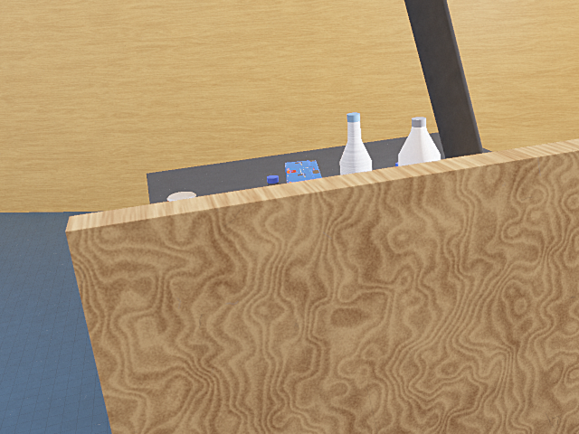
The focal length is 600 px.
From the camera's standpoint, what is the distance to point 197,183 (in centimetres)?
204.2

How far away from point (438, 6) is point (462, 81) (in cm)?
8.9

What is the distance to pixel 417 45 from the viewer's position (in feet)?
2.298

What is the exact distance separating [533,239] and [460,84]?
1.368 ft

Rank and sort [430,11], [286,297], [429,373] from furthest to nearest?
[430,11], [429,373], [286,297]

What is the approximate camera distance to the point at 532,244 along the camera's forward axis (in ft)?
1.049

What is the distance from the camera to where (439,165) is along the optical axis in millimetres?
302

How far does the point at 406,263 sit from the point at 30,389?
2.595m

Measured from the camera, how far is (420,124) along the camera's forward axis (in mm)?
1252

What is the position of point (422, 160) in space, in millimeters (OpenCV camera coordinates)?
(278, -118, 1249)

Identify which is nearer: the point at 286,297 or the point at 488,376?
the point at 286,297

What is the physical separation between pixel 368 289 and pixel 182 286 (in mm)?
92

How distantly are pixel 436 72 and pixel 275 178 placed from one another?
87.6 cm

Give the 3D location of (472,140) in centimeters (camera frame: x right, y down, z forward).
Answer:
(21.8, -9.1, 71.1)

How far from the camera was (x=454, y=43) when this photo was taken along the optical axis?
0.688m

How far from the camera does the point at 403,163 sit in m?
1.275

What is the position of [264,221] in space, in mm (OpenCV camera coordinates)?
(-11, 2, 277)

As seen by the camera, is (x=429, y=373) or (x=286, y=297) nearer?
(x=286, y=297)

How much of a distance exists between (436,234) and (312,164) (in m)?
0.764

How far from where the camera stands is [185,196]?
1.550 m

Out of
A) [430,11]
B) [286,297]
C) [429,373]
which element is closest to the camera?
[286,297]

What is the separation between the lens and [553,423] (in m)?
0.368
